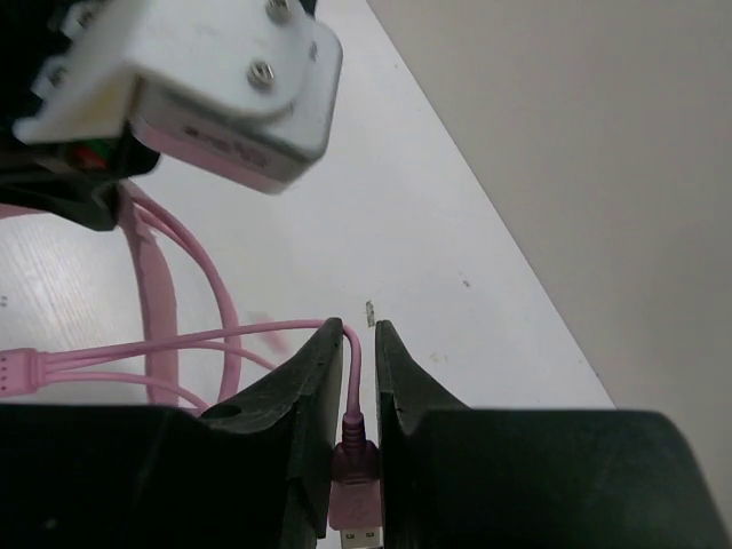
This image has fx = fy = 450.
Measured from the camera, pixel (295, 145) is 10.8 centimetres away.
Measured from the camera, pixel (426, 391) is 8.6 centimetres away.
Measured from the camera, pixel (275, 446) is 5.3 centimetres away.
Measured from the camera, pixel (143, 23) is 8.8 centimetres away.
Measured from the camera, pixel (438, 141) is 70.7 centimetres away.
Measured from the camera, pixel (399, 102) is 69.5 centimetres away.
